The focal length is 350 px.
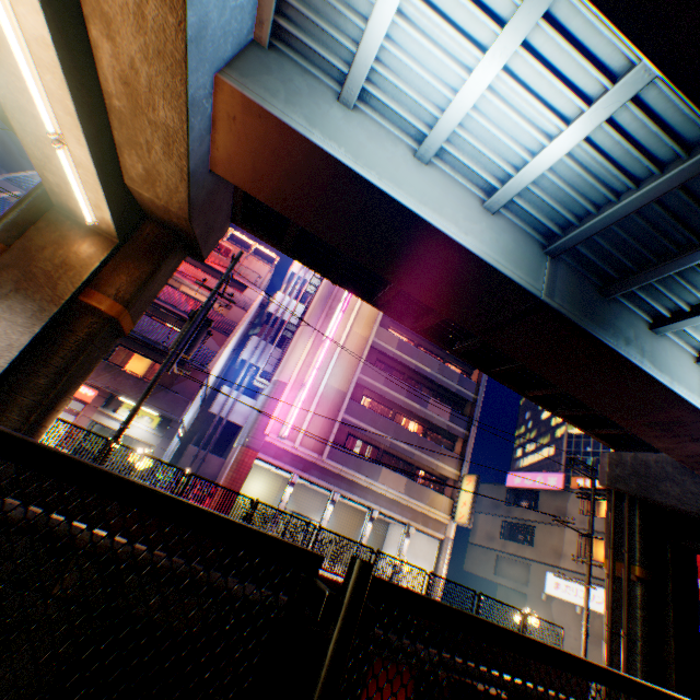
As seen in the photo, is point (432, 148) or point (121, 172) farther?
point (121, 172)

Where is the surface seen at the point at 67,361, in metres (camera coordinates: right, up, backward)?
(-6.28, -0.25, -7.77)

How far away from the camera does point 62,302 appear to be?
769cm

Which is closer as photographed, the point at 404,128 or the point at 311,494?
the point at 404,128

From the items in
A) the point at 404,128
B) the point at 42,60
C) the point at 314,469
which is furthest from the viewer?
the point at 314,469

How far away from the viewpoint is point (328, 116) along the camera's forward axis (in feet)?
20.8

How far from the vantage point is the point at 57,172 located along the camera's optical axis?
22.9ft

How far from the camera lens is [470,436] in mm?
26953

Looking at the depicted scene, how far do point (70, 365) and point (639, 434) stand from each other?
1516 centimetres

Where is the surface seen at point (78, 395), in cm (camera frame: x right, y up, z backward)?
(-1432, -239, -1844)

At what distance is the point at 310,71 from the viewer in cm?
650

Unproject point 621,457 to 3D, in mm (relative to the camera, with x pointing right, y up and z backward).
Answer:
(11284, -4473, -14531)

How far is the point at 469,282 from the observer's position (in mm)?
7551

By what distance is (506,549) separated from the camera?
31000mm

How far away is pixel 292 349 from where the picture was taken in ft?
78.7

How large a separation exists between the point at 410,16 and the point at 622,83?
327 centimetres

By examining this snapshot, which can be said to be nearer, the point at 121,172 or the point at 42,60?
the point at 42,60

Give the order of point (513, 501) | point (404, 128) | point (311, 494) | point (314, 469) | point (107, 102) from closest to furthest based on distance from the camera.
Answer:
point (107, 102) → point (404, 128) → point (314, 469) → point (311, 494) → point (513, 501)

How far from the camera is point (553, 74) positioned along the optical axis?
534 centimetres

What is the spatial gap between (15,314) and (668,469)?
795 inches

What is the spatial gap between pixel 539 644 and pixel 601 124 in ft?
22.5

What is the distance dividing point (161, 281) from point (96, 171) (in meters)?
3.59

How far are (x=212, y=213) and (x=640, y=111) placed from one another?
8.75m
